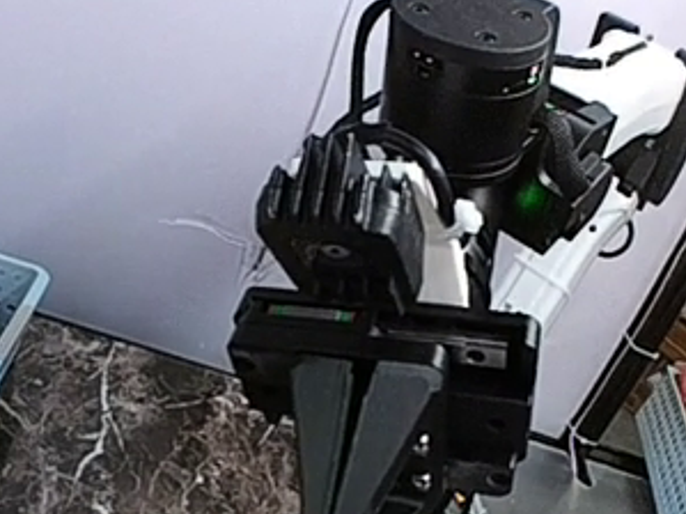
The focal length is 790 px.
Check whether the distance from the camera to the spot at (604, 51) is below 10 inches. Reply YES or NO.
NO

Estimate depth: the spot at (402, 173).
The camera is 19.4 centimetres from the spot at (402, 173).

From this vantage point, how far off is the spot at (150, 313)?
The depth is 80.5 centimetres.

